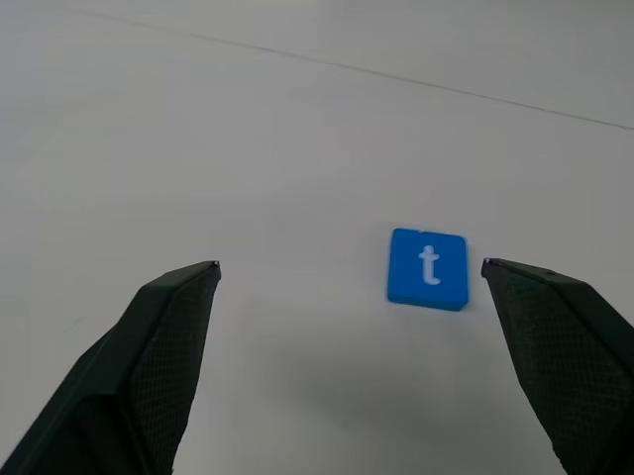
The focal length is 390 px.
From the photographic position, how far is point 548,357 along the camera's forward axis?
74 millimetres

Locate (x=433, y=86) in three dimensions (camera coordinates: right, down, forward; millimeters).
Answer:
(80, -99, 255)

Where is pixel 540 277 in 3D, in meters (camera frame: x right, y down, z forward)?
(0.047, 0.008, 0.080)

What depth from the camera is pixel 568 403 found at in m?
0.069

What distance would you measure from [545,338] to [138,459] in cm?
7.6

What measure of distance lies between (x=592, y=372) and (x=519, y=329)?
23 millimetres

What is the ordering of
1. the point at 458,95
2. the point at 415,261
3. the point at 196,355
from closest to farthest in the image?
the point at 196,355, the point at 415,261, the point at 458,95

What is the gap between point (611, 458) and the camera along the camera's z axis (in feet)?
0.196

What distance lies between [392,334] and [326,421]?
1.91 inches

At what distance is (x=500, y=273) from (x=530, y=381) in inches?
1.02

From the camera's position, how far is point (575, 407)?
6.7cm

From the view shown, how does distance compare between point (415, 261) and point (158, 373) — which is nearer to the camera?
point (158, 373)

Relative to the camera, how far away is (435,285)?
156 mm

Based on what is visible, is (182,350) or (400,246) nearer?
(182,350)

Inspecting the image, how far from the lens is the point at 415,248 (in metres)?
0.165

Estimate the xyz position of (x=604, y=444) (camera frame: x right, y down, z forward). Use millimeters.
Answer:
(46, 33, 61)

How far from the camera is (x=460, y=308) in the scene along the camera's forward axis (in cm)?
15.5

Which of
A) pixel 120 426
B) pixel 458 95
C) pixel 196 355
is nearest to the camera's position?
pixel 120 426

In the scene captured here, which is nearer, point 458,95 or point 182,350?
point 182,350

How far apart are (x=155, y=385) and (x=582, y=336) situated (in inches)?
2.83

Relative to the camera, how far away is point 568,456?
0.068 meters

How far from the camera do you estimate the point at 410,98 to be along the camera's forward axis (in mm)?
247

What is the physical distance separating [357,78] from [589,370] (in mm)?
233
